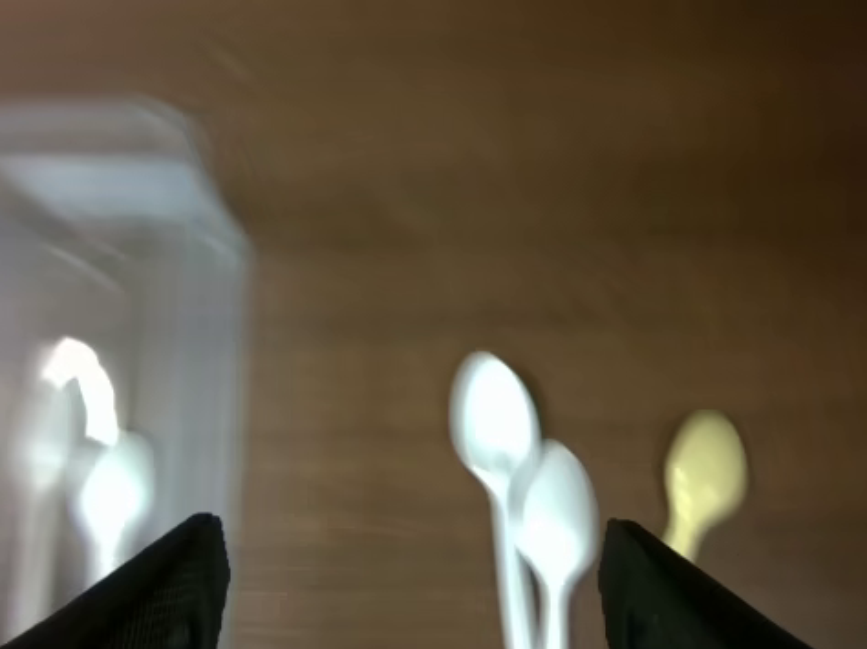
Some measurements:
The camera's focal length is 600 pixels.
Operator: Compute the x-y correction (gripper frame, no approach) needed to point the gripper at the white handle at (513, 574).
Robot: It's 1.9 in right and 6.0 in down in the gripper's frame.
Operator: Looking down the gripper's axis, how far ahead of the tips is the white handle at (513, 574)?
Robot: That'd be 5.3 in.
